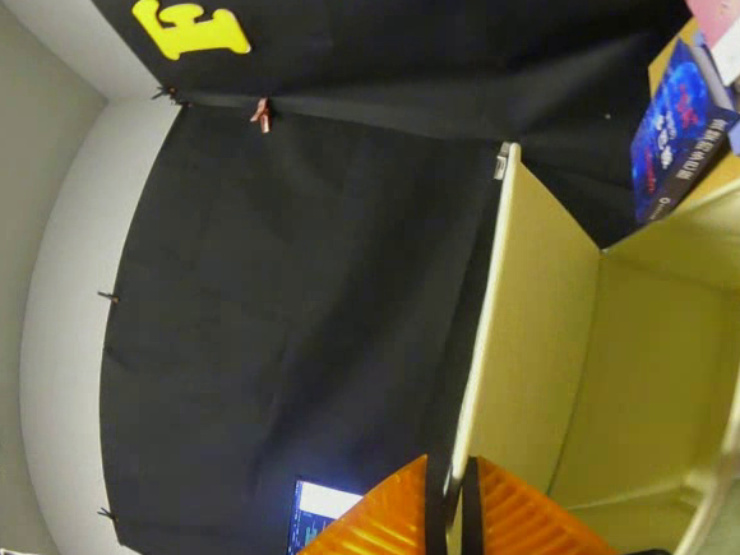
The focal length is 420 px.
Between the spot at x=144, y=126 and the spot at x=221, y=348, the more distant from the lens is the spot at x=144, y=126.
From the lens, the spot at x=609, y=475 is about 11.1 in away.
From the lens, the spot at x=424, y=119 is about 42.5 in away.
